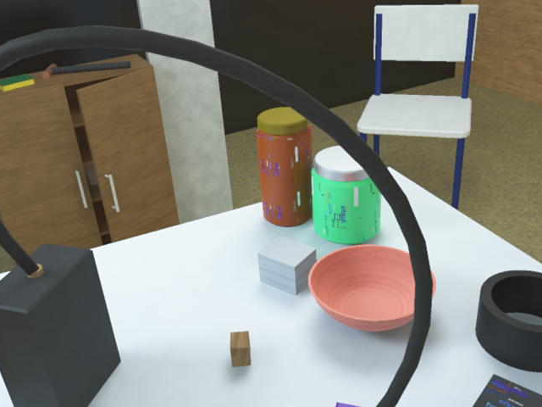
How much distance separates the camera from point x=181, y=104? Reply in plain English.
I'd say 242.2 centimeters.
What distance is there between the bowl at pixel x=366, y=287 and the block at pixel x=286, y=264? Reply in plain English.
Roughly 9.6 centimeters in a straight line.
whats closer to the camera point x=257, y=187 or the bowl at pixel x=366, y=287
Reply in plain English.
Going with the bowl at pixel x=366, y=287.
